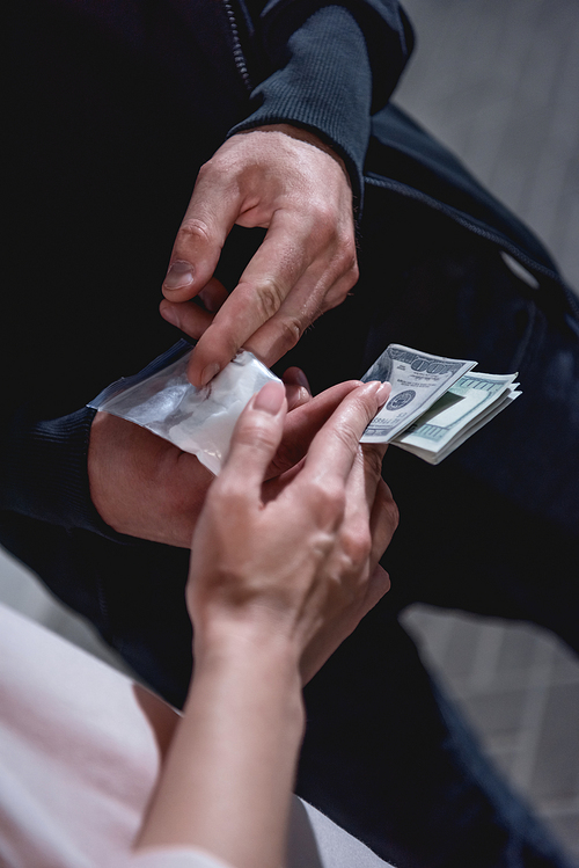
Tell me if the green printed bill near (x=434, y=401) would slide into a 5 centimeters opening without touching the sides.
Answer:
No
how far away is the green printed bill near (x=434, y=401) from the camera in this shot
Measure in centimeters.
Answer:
About 36.4 centimeters
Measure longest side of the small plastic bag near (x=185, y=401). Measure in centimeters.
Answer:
About 8.7 centimeters
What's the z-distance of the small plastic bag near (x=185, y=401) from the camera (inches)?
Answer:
About 14.1 inches
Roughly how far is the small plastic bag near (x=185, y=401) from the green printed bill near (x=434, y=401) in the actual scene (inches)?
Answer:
About 4.6 inches
